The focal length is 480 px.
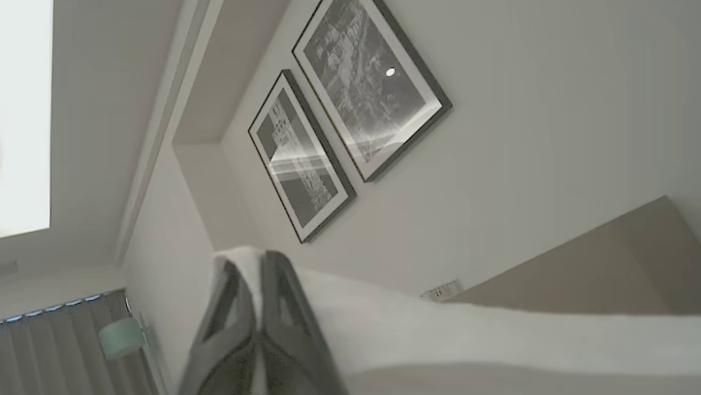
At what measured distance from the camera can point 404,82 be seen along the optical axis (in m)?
1.540

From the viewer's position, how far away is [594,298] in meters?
0.969

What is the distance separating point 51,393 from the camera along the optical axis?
3008 millimetres

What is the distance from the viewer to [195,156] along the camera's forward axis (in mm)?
2376

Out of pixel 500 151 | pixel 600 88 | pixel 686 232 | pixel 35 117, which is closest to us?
pixel 686 232

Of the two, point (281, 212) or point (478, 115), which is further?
point (281, 212)

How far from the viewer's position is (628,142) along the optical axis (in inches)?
46.33

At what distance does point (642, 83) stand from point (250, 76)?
1.544 m

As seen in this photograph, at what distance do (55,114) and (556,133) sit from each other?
2064 millimetres

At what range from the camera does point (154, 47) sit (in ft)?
6.740

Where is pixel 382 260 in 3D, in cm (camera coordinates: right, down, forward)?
(11.0, 23.0, 176.7)

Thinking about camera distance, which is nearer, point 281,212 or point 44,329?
point 281,212

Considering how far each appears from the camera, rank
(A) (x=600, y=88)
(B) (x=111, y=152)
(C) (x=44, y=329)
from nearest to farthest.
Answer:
(A) (x=600, y=88) → (B) (x=111, y=152) → (C) (x=44, y=329)

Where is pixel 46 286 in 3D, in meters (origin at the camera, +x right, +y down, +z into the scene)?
(-2.361, 0.692, 3.291)

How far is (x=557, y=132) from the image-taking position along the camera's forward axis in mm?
1282

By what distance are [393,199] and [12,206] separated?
2.400 meters

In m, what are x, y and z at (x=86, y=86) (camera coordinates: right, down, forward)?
(-1.217, -0.525, 2.040)

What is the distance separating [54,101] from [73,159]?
49.2 centimetres

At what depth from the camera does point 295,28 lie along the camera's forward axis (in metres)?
1.927

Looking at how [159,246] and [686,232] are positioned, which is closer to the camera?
[686,232]

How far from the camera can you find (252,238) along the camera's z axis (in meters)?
2.283

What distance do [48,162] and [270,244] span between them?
1.318 m

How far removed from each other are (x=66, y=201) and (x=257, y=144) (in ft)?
4.733
